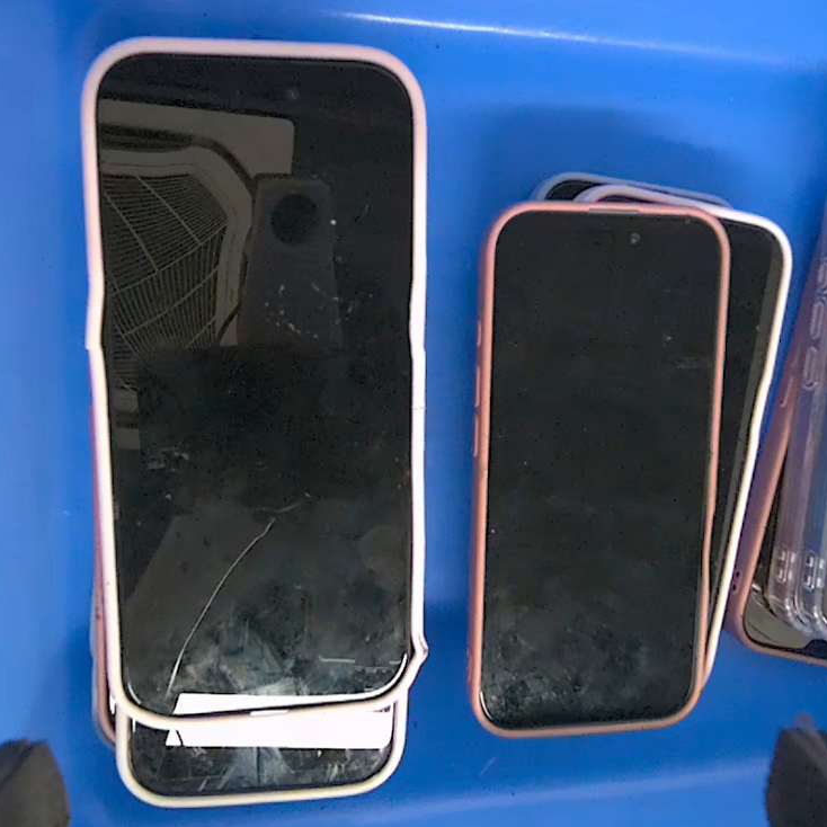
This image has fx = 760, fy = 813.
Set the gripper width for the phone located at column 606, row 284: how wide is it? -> Looks like 7.4 cm.
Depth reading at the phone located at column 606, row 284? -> I'd say 21.6 cm.
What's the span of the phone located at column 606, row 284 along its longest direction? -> Estimated 14.9 cm.
